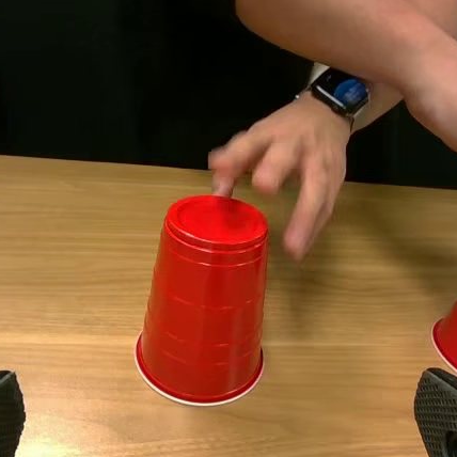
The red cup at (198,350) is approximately 7 cm in width.
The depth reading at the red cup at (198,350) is 26 cm.
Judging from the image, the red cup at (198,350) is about 13 cm long.
